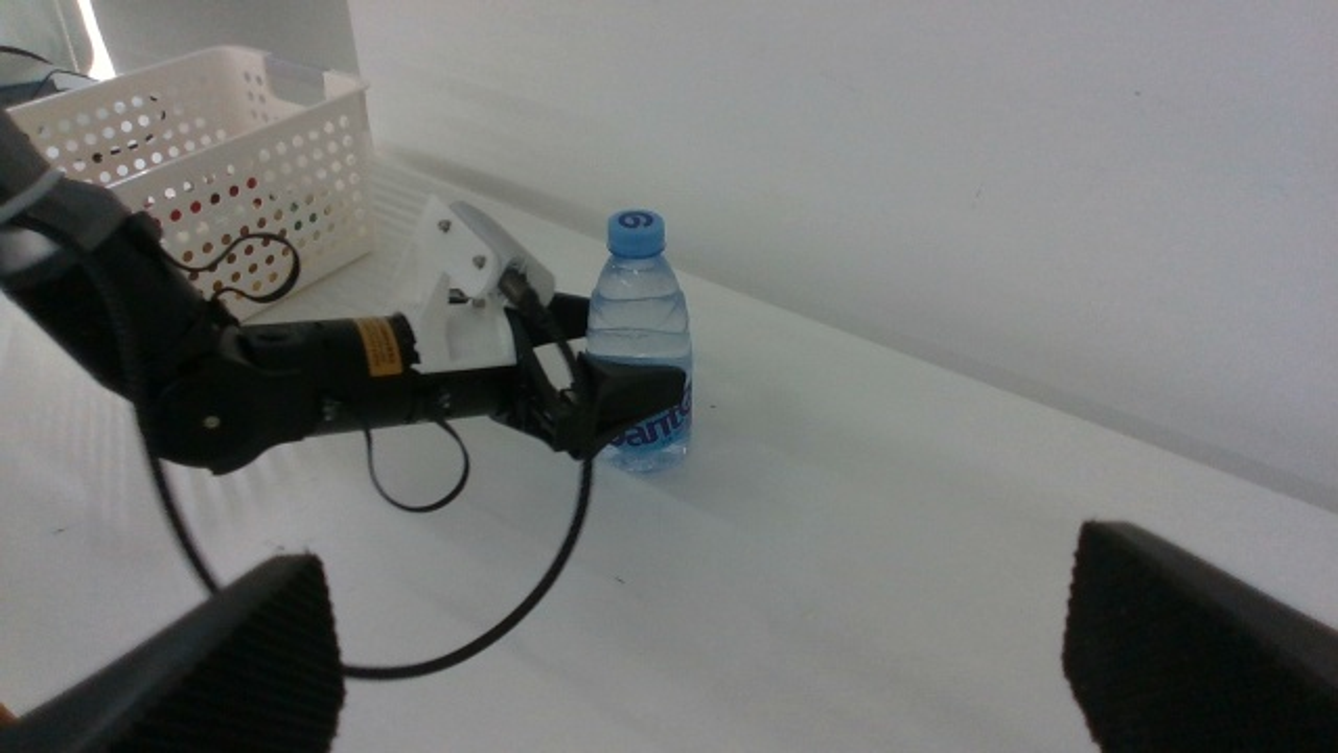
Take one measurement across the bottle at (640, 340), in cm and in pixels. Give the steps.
Real size: about 5.9 cm
Endpoints: (588, 340), (688, 340)
Size in pixels = 688 - 588 = 100 px
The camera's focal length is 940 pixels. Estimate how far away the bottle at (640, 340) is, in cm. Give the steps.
Distance from the camera = focal length * real size / size in pixels = 940 * 5.9 / 100 = 55.5 cm
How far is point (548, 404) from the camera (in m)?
0.464
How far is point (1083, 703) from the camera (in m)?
0.114
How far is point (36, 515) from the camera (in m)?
0.560
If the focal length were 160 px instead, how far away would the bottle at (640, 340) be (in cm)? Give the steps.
Distance from the camera = focal length * real size / size in pixels = 160 * 5.9 / 100 = 9.4 cm
